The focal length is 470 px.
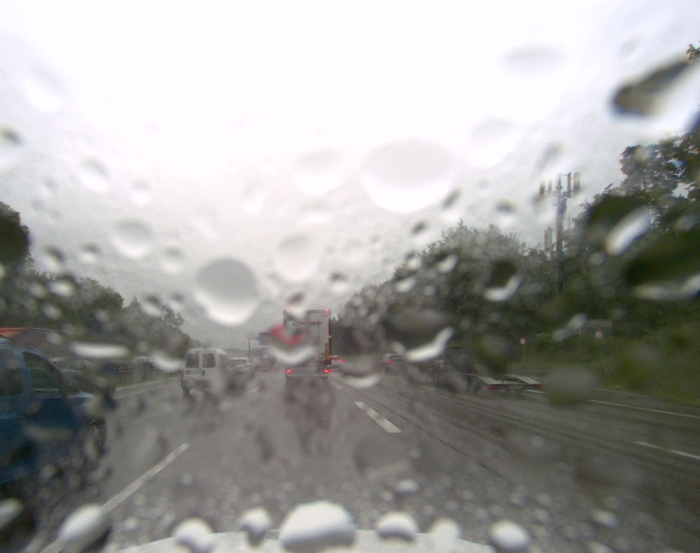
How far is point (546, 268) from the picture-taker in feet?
222

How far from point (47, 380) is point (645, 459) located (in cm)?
813

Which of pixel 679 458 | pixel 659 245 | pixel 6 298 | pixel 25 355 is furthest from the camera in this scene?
pixel 6 298

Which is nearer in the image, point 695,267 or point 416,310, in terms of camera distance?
point 695,267

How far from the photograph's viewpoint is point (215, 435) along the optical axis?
17509 millimetres

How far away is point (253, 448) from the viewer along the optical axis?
703 centimetres

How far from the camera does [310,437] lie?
24.1 metres

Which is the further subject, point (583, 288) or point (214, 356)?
point (583, 288)

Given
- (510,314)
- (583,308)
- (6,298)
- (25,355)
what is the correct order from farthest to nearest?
(6,298), (583,308), (510,314), (25,355)

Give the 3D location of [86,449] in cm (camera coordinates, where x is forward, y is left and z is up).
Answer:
(586, 367, -235)

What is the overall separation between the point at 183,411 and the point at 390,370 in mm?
21080

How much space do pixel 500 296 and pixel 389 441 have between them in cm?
4306

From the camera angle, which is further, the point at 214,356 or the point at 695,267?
the point at 695,267

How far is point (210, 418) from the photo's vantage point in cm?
1768

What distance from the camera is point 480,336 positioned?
4962 cm

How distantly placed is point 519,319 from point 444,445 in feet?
173

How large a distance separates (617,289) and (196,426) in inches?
1877

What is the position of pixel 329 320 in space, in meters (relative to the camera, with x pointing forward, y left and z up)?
(25.12, 1.24, -2.39)

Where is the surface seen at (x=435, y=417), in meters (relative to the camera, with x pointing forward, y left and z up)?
(11.13, -2.00, -3.36)

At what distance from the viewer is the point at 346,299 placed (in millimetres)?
25434

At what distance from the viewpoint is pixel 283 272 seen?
25.1m

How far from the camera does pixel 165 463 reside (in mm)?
6108

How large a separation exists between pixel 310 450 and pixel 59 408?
2004 centimetres
